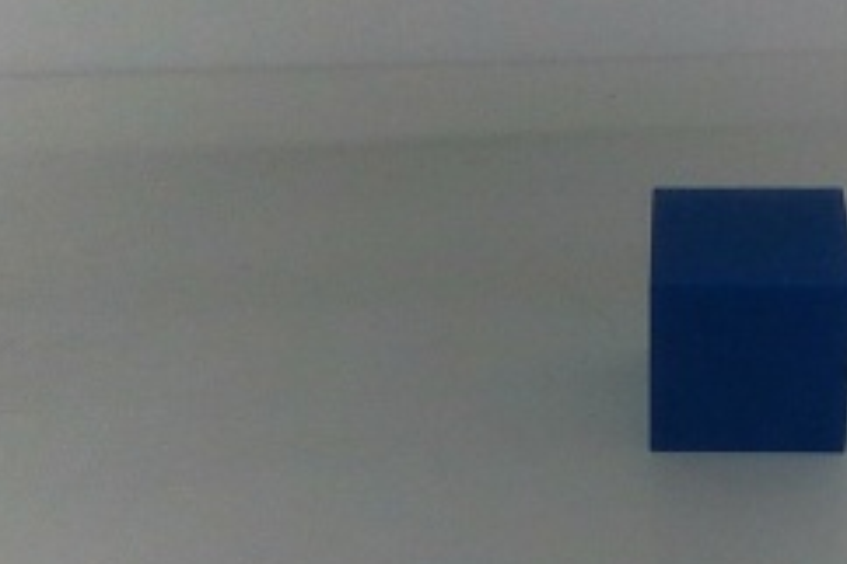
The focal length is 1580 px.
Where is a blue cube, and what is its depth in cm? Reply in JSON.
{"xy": [750, 317], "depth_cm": 36.9}
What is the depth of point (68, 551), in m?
0.369
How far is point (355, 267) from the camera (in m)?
0.479
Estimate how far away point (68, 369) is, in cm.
43.6
